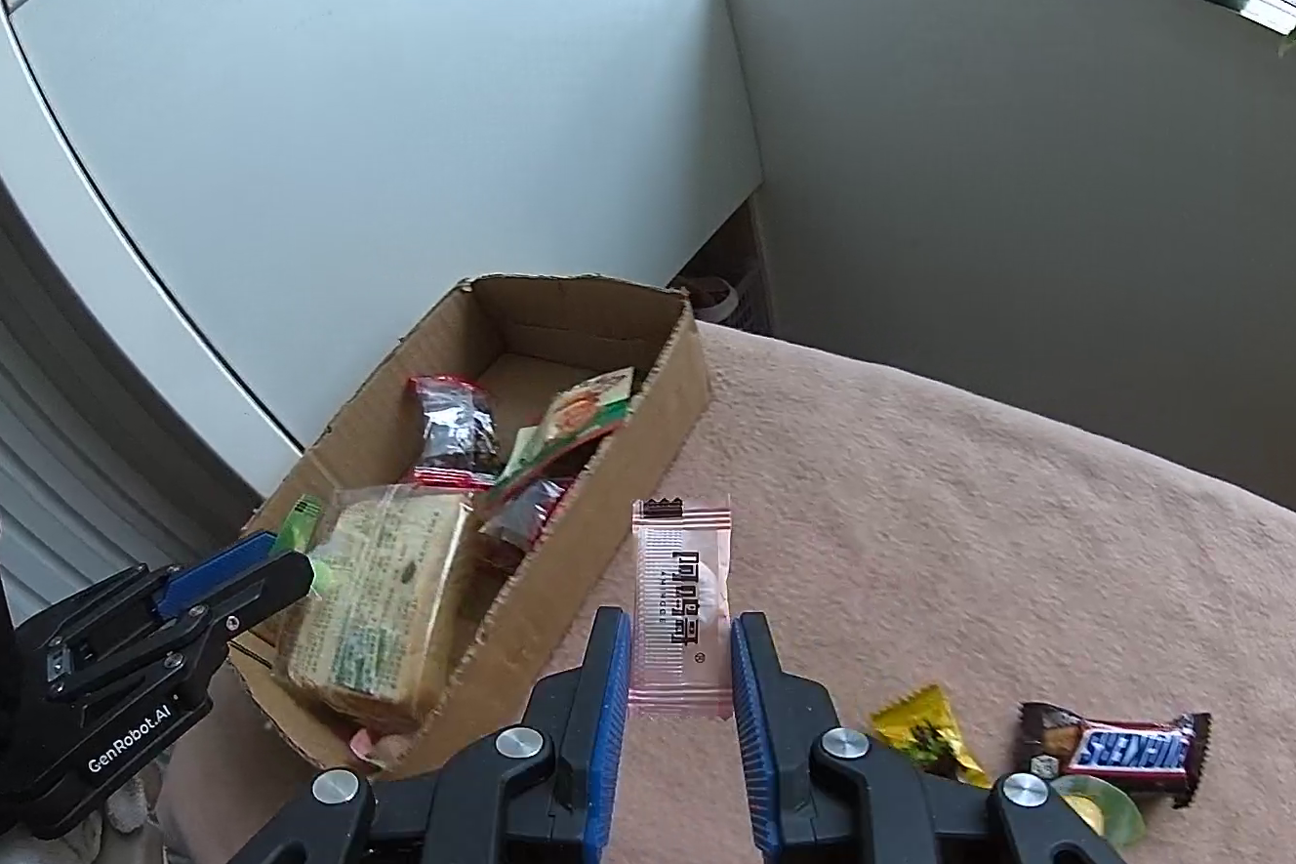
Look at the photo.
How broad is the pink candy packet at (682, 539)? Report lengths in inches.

Around 0.8in

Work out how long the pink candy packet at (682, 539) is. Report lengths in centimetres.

Around 4.9cm

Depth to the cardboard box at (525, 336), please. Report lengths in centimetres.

Around 36.5cm

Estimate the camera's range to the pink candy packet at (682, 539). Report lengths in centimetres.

Around 13.8cm

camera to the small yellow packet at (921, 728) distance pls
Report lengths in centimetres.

Around 18.9cm

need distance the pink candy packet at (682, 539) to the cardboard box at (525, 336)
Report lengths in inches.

Around 10.5in

